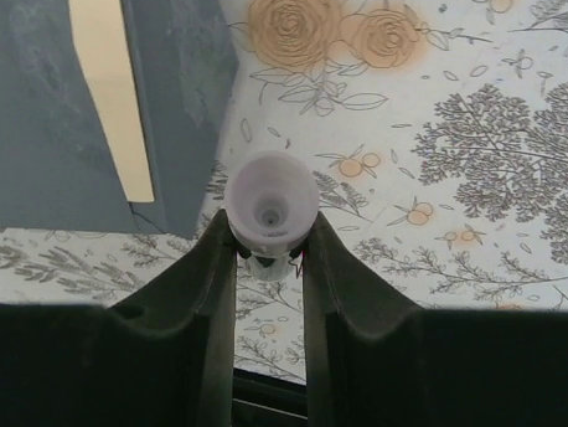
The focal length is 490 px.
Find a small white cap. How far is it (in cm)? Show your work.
Location: (270, 199)
Endpoints: (236, 238), (307, 168)
Size in the image = sqrt((307 - 236)**2 + (238 - 168)**2) = 100 px
Physical size ~ 2.1 cm
Depth = focal length * physical size / size in the image = 490 * 2.1 / 100 = 10.3 cm
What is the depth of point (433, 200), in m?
0.25
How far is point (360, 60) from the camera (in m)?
0.22
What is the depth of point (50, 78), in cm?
23.2
